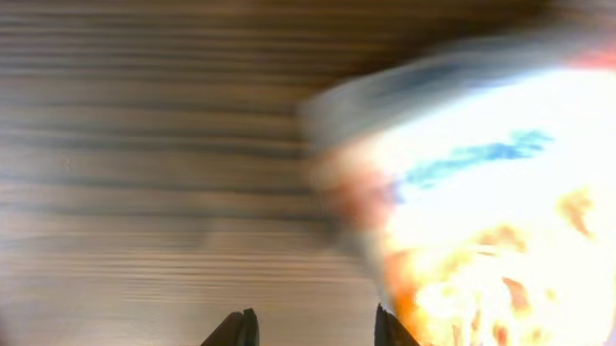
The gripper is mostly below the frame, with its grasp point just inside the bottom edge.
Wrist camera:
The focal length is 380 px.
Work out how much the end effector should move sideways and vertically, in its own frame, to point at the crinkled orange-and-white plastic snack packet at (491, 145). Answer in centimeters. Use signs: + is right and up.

(4.3, 4.5)

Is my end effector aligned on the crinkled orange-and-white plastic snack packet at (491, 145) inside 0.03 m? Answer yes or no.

No

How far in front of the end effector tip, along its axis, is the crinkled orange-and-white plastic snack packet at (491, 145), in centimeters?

1.3

